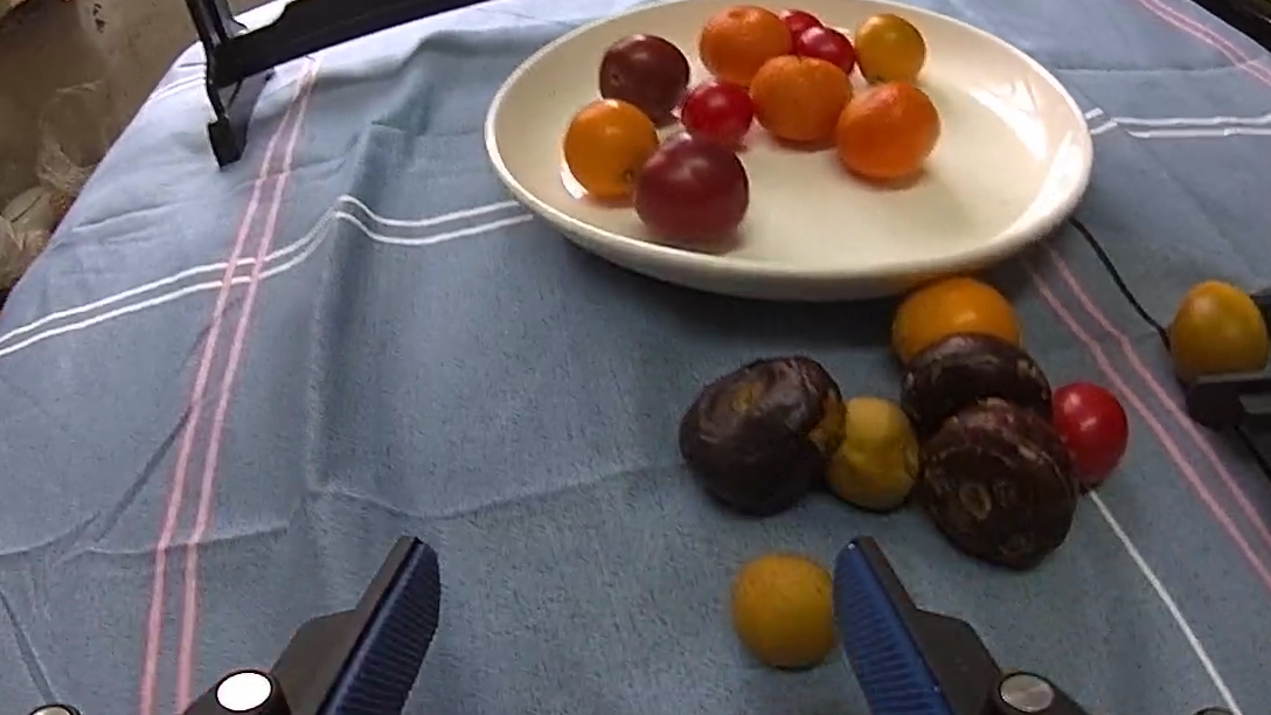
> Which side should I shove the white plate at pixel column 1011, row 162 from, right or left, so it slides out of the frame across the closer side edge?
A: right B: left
B
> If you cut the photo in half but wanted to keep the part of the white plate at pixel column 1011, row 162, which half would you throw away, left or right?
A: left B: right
A
